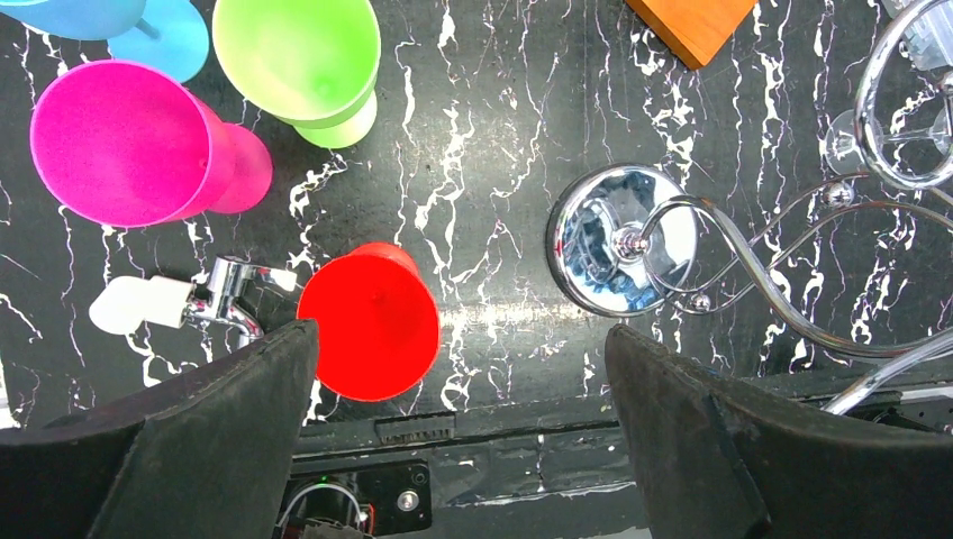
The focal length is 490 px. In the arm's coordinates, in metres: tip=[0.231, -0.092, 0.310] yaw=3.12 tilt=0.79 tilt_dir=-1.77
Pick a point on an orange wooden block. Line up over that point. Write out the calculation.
Orange wooden block: at (692, 23)
Going straight down, the gripper lands at: (422, 280)
Gap right in the image ≈ 0.253 m
Gap up in the image ≈ 0.214 m
Image right, in the arm's axes = (cos(yaw), sin(yaw)) = (cos(3.12), sin(3.12)) = (-1.000, 0.022)
Image up, in the arm's axes = (-sin(yaw), cos(yaw)) = (-0.022, -1.000)
Move = gap right * image right + gap up * image up = 0.253 * (-1.000, 0.022) + 0.214 * (-0.022, -1.000) = (-0.258, -0.208) m
Target = tip + move = (0.231, -0.092) + (-0.258, -0.208) = (-0.027, -0.300) m
Distance to move = sqrt((-0.258)^2 + (-0.208)^2) = 0.331 m
Already lined up (within 0.02 m)? 0.331 >= 0.02, so no
